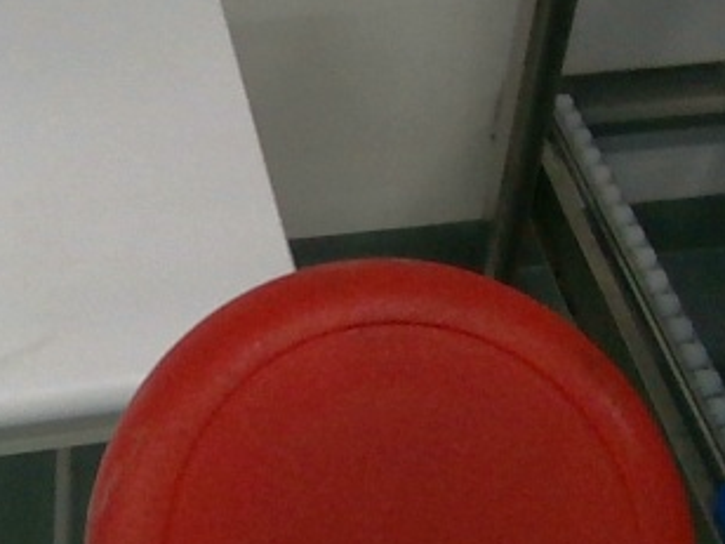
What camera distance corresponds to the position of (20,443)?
45.7 cm

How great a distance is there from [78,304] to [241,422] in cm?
45.3

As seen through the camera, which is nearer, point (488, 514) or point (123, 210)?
point (488, 514)

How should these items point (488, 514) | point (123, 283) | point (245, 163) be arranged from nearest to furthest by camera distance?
1. point (488, 514)
2. point (123, 283)
3. point (245, 163)

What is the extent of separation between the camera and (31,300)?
49.4 cm

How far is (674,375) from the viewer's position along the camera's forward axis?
1095 millimetres

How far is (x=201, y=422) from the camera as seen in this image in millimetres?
63

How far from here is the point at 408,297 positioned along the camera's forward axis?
0.065 meters

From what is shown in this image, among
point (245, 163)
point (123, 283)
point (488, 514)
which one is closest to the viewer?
point (488, 514)

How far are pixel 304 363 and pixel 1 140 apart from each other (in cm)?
59.2

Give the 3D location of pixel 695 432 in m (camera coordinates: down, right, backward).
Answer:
(0.171, 0.349, -1.063)

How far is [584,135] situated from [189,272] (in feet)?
3.009

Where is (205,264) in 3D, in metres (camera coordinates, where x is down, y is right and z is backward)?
(-0.004, -0.087, -0.521)

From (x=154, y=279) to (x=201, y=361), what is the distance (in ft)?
1.500

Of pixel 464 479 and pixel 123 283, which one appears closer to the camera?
pixel 464 479

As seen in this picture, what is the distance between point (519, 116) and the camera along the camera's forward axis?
1.189 m

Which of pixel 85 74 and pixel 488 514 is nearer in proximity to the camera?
pixel 488 514

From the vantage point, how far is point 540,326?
0.066 meters

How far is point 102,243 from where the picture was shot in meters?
0.531

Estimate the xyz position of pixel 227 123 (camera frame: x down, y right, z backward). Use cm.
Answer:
(-9.7, -9.0, -62.5)

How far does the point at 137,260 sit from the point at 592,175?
34.25 inches

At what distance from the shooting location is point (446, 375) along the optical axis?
0.064 m

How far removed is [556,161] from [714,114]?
30.7 cm
